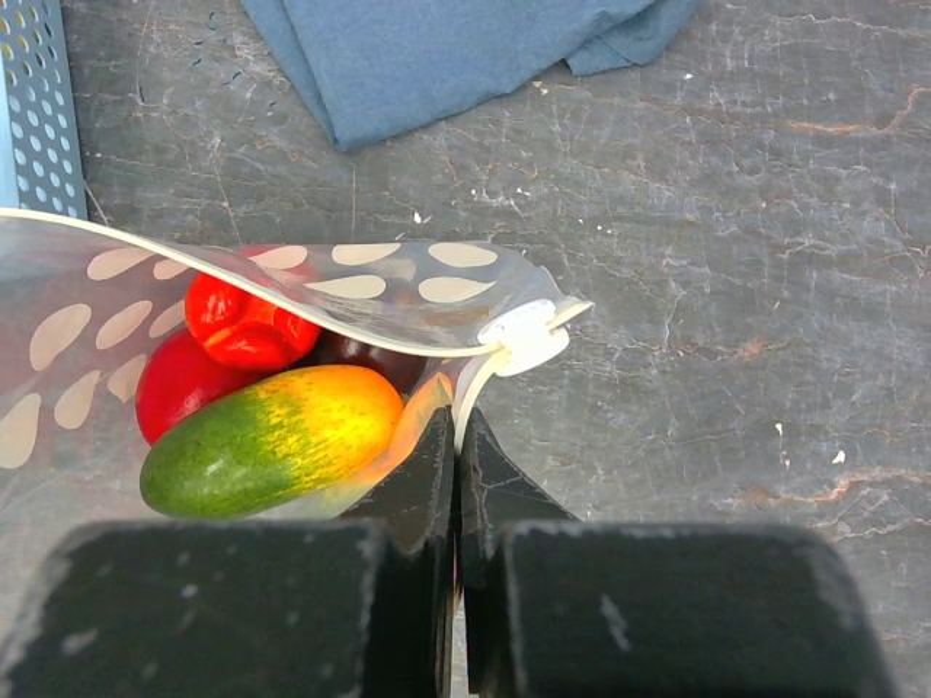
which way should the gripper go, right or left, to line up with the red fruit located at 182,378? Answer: left
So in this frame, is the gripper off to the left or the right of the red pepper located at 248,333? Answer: right
